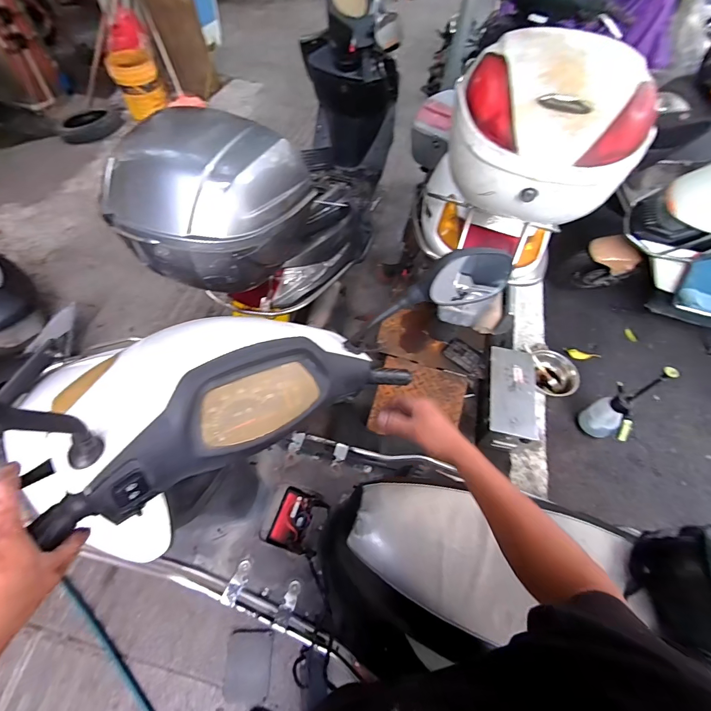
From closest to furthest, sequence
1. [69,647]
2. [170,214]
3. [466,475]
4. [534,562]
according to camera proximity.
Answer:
[534,562] < [466,475] < [170,214] < [69,647]

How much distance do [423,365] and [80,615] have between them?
145.0 centimetres

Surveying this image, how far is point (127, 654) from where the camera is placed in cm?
111.7

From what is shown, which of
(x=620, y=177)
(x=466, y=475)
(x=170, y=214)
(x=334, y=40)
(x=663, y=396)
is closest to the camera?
(x=466, y=475)

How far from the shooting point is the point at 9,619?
29.1 cm

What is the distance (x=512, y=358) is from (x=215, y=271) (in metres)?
1.323

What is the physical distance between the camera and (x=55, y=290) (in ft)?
5.982

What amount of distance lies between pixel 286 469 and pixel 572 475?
1.240m

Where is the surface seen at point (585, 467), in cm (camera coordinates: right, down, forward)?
(99.0, 48.1, 159.3)

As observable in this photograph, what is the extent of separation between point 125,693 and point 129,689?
0.45 inches

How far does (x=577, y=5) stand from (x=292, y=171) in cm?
123.6

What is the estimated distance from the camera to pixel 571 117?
0.616m

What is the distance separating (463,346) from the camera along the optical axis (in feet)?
5.348

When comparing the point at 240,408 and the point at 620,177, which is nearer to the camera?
the point at 240,408

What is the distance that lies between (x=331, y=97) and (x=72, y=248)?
1.536m

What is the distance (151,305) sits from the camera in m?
1.793

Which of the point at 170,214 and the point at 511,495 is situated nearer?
the point at 511,495

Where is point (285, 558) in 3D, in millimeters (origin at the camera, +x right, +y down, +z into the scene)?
(-189, 551, 1004)

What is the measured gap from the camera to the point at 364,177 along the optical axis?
1938mm

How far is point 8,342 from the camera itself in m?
1.588

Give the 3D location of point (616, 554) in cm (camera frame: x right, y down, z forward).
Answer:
(48.1, 36.8, 68.4)

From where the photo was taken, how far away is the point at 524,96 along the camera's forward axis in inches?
24.52

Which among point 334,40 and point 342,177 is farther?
point 342,177
